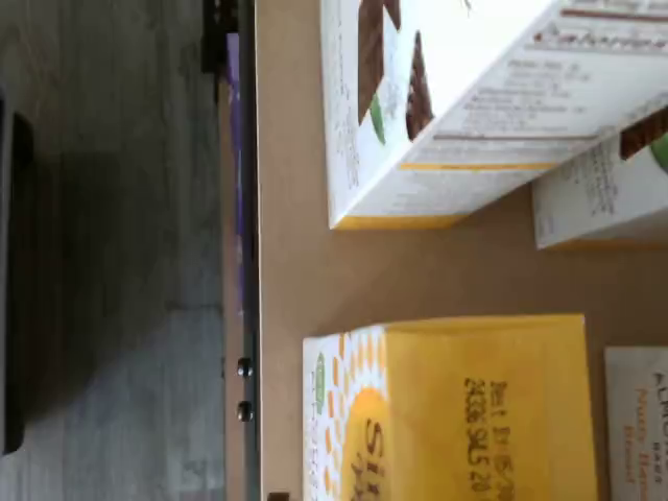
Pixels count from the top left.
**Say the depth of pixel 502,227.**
0.278 m

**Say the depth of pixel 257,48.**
0.269 m

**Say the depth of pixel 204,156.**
0.998 m

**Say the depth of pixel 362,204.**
0.217 m

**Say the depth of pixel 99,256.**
0.942 m

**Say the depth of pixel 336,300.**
0.260 m

